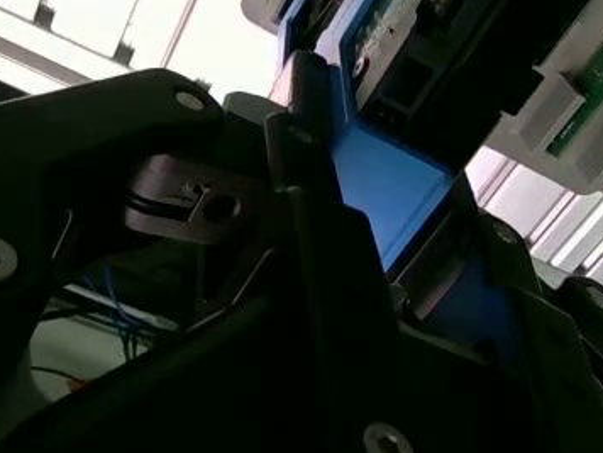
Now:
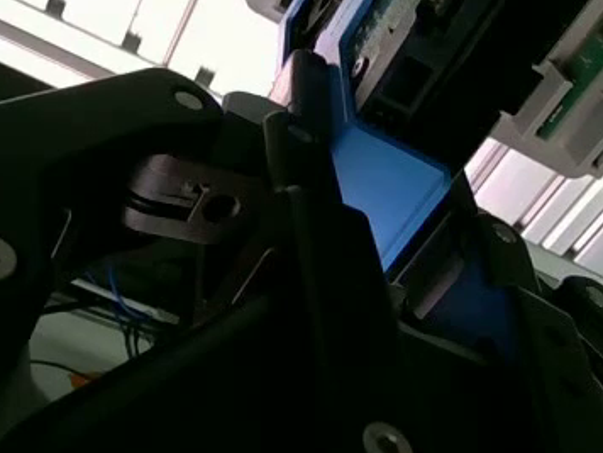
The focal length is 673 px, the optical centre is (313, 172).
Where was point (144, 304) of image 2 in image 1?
[142, 311]
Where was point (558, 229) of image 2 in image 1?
[567, 247]
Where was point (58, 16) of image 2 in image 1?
[47, 26]
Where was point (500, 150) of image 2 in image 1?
[508, 164]
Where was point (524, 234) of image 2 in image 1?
[531, 248]
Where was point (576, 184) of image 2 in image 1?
[587, 200]
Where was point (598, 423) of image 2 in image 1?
on the gripper
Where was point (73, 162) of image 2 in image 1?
on the gripper
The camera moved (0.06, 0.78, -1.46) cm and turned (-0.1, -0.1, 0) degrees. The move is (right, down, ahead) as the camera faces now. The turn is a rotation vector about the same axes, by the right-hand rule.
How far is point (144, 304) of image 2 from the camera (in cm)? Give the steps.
Same point in image 1: (142, 311)
Lens distortion: small
With the camera's turn undone = (142, 311) rotated by (0.1, 0.1, 0) degrees = (143, 310)
Shift in y = 310 - 304 = 6 px, too small to triangulate
Estimated depth ≈ 116.7 cm
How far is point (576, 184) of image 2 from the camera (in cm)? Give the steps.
Same point in image 1: (587, 200)
Lens distortion: small
With the camera's turn undone = (587, 200) rotated by (0.1, 0.1, 0) degrees = (588, 199)
Shift in y = 199 - 184 = 15 px
Pixels from centre = 199 - 172 = 27 px
Depth = (focal length · move down - pixels from centre · move ahead) / shift = (673 · 0.78 - 27 · (-1.46)) / 15 = (524.94 - (-39.42)) / 15 = 564.36 / 15 = 37.6 cm
